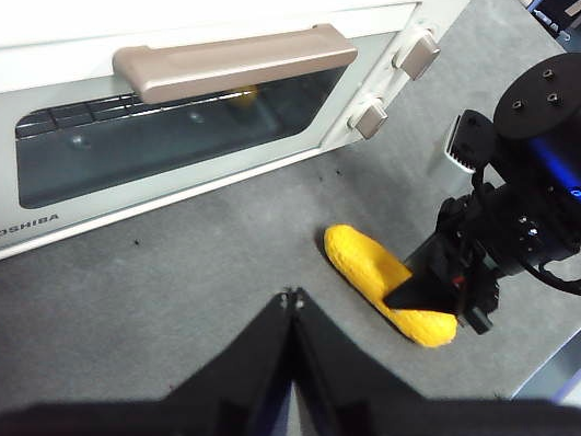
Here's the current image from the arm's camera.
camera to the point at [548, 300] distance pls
It's 522 mm away.
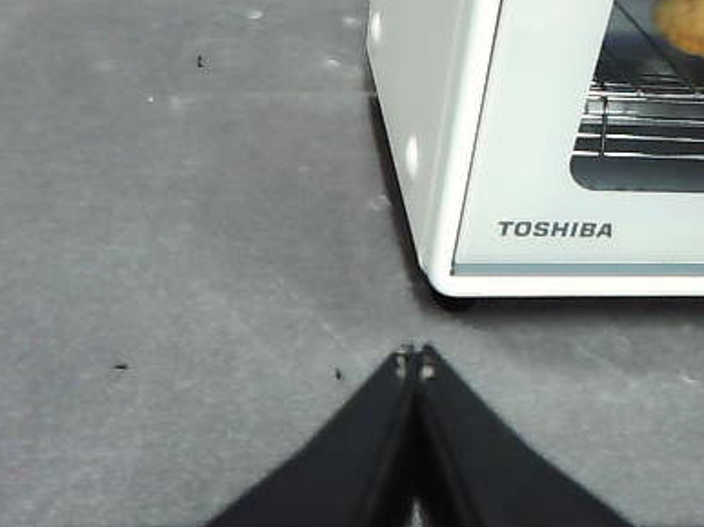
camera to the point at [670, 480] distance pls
It's 262 mm away.
